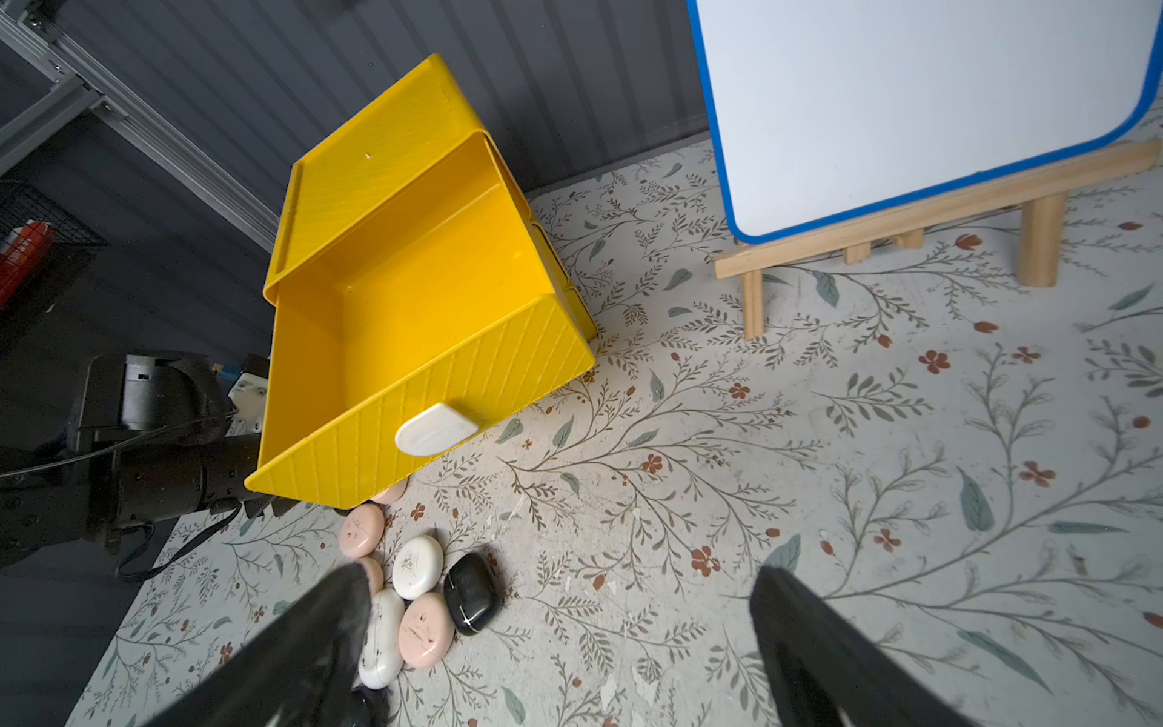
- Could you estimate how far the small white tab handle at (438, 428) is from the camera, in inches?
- 8.4 in
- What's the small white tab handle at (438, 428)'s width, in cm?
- 3.9 cm
